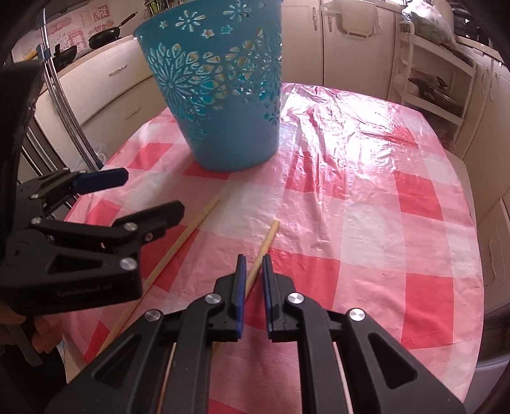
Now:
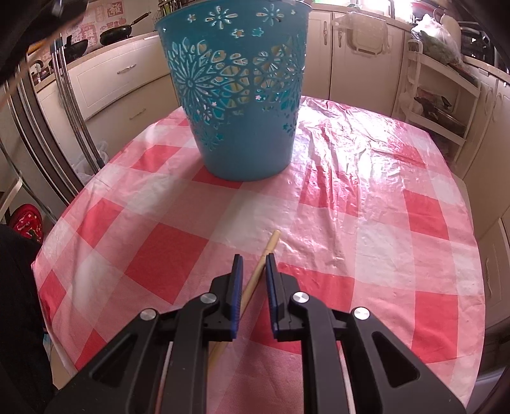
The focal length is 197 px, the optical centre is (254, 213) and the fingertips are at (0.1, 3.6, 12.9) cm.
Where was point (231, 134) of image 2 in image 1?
[214, 128]
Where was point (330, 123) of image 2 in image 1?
[318, 108]
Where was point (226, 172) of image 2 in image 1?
[214, 164]
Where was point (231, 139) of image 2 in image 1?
[214, 133]
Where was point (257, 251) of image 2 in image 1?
[245, 238]
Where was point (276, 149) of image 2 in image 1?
[260, 138]
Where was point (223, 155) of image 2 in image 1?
[210, 148]
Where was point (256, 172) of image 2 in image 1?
[243, 162]
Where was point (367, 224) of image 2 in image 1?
[354, 206]
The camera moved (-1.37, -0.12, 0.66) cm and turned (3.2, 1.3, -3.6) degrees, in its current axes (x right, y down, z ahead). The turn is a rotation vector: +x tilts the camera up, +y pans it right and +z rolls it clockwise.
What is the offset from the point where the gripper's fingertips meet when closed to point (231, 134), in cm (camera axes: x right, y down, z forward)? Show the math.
In image 1: (214, 128)
Lens distortion: small
Corrected for the turn = (214, 128) rotated by (-3.2, -1.3, 3.6) degrees = (215, 138)
Parallax in x = 215 - 231 = -16 px
Pixels from centre = 215 - 254 = -39 px
Depth = (focal length × move right - pixels from centre × move ahead) / parallax = (197 × (-1.37) - (-39) × 0.66) / (-16) = (-269.89 - (-25.74)) / (-16) = -244.15 / (-16) = 15.3 cm
Right of the camera ≈ -1.9 cm
Down from the camera ≈ -6.5 cm
Offset = (right, down, depth) - fingertips = (-1.9, -6.5, 15.3) - (0.1, 3.6, 12.9) = (-2.0, -10.1, 2.4) cm
Between the fingers? no
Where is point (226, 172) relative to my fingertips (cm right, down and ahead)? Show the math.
In image 1: (214, 164)
Lens distortion: small
Corrected for the turn = (214, 164) rotated by (-3.2, -1.3, 3.6) degrees = (213, 173)
Parallax in x = 213 - 226 = -13 px
Pixels from centre = 213 - 254 = -41 px
Depth = (focal length × move right - pixels from centre × move ahead) / parallax = (197 × (-1.37) - (-41) × 0.66) / (-13) = (-269.89 - (-27.06)) / (-13) = -242.83 / (-13) = 18.7 cm
Right of the camera ≈ -2.8 cm
Down from the camera ≈ -4.0 cm
Offset = (right, down, depth) - fingertips = (-2.8, -4.0, 18.7) - (0.1, 3.6, 12.9) = (-2.9, -7.6, 5.8) cm
Between the fingers? no
